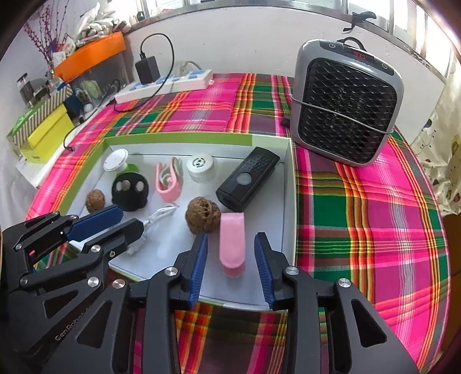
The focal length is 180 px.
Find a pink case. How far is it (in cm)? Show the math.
Position in the image: (232, 222)
Edges: (219, 244), (245, 244)
Span in pixels = 245 - 219 = 26 px
Actual span ~ 1.7 cm
Depth = focal length * actual span / span in pixels = 180 * 1.7 / 26 = 11.8 cm
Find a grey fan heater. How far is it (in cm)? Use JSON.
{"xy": [348, 94], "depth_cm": 11.5}
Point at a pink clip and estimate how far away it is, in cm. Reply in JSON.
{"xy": [168, 187], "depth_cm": 16.5}
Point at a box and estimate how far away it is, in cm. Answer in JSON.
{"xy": [271, 213], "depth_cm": 15.3}
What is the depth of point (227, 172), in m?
0.182
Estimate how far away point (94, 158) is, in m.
0.183
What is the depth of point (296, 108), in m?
0.160
